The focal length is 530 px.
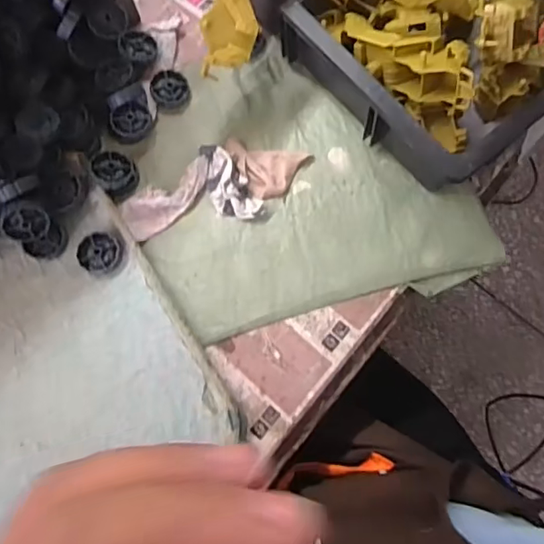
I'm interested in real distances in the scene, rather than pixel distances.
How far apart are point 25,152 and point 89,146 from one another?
0.207 ft

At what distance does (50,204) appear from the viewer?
0.501 meters

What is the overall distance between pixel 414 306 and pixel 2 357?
88.9cm

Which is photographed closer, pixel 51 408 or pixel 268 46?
pixel 51 408

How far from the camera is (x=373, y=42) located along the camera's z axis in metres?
0.443

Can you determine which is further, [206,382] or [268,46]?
[268,46]

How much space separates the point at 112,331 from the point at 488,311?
36.61 inches

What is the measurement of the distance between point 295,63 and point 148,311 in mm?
291

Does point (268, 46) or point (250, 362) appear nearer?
point (250, 362)

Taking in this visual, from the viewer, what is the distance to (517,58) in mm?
437

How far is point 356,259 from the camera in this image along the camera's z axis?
0.494 m

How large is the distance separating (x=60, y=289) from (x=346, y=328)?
269mm

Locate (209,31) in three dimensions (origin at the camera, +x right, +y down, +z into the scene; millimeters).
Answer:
(-53, -206, 437)

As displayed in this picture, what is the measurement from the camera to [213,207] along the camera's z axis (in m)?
0.516

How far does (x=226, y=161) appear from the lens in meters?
0.506

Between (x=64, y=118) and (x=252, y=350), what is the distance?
0.285 m

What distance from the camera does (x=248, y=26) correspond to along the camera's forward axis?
0.433m

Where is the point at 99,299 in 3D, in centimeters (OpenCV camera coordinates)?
(-15.8, 2.4, 49.8)

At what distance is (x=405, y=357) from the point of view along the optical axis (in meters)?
1.162

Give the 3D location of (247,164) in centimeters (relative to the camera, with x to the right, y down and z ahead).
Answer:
(-2.4, -10.6, 51.2)

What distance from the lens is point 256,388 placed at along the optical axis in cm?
47.7
